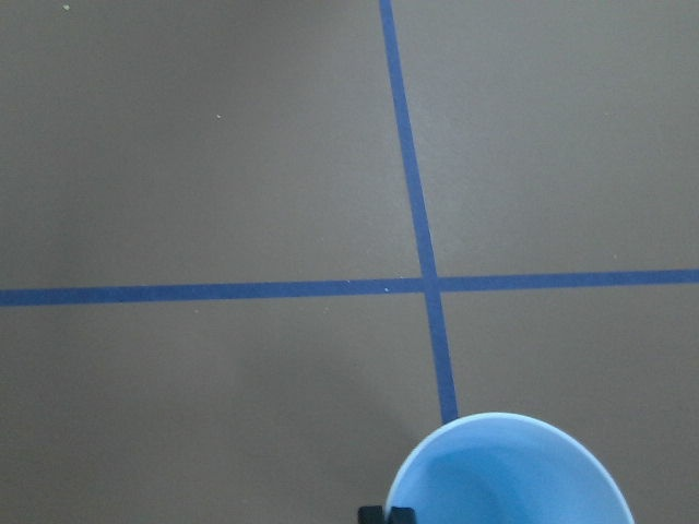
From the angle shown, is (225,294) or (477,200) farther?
(477,200)

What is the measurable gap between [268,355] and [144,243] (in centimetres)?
10.1

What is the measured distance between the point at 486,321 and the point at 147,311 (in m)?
0.201

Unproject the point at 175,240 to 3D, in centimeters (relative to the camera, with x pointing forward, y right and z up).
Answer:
(30.7, -10.6, 1.4)

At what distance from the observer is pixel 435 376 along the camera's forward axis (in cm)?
29.4

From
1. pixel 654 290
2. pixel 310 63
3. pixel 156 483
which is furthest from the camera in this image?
pixel 310 63

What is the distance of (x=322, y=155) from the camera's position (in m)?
0.344

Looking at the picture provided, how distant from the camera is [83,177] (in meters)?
0.317

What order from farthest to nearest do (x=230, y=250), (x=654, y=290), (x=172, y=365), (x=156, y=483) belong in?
(x=654, y=290) → (x=230, y=250) → (x=172, y=365) → (x=156, y=483)

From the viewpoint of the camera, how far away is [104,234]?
30.4cm

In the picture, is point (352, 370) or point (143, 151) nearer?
point (352, 370)

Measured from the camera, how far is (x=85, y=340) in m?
0.279

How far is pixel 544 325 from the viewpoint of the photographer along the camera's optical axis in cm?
31.5

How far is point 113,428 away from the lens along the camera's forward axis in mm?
263

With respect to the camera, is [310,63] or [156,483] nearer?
[156,483]

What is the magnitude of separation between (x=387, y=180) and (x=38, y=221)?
0.712 ft

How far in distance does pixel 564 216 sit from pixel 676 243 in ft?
0.270

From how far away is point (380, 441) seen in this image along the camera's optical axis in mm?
277

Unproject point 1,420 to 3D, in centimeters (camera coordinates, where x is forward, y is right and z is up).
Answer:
(25.8, -17.8, -8.0)

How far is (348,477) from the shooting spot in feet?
0.879

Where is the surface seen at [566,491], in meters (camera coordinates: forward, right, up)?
(0.199, 0.085, -0.090)

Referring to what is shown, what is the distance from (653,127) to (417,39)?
0.640 ft

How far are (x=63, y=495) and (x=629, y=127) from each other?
0.441 meters
